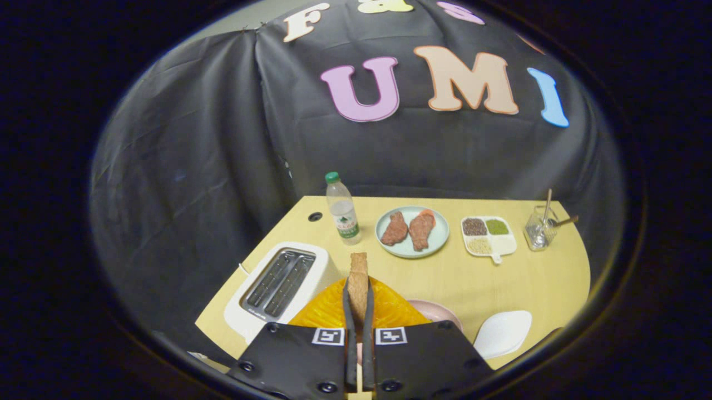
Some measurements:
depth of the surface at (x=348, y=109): 59.7 centimetres
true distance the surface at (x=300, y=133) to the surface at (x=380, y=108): 36.8 centimetres
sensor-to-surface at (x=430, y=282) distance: 35.6 centimetres
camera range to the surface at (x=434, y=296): 32.4 centimetres
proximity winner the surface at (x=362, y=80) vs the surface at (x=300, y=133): the surface at (x=362, y=80)
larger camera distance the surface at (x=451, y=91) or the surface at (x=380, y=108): the surface at (x=380, y=108)
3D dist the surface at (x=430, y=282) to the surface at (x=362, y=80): 75.0 centimetres
